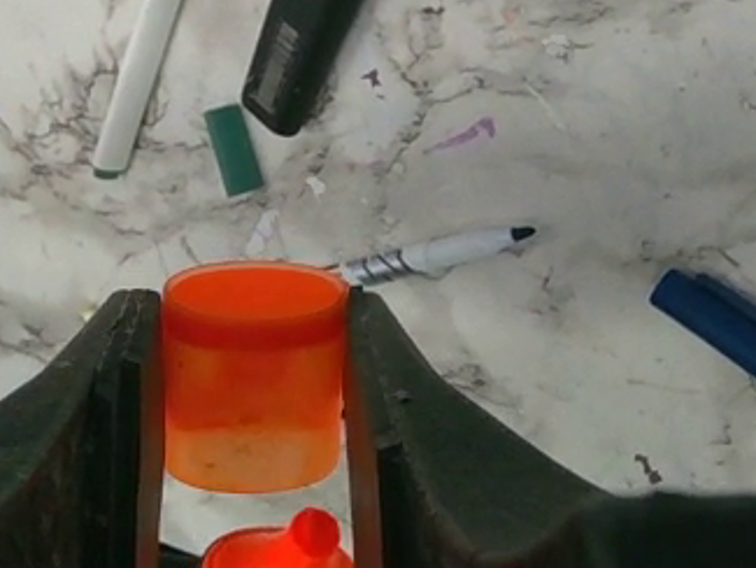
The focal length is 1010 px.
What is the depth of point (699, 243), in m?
0.253
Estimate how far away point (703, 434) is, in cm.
26.8
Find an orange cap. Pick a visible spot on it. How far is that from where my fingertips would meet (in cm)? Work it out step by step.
Where the fingertips would meet: pixel (256, 312), depth ≈ 14.9 cm
Orange cap: pixel (254, 389), depth ≈ 14.0 cm
Forward = object depth - fingertip depth = 14.0 - 14.9 = -0.9 cm
Right of the fingertips ≈ 0.0 cm
Down from the fingertips ≈ 1.0 cm
Total distance = sqrt(forward^2 + right^2 + down^2) = sqrt((-0.9)^2 + 0.0^2 + 1.0^2) = 1.3 cm
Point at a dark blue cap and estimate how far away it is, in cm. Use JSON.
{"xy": [733, 334], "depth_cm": 24.4}
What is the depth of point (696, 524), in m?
0.033
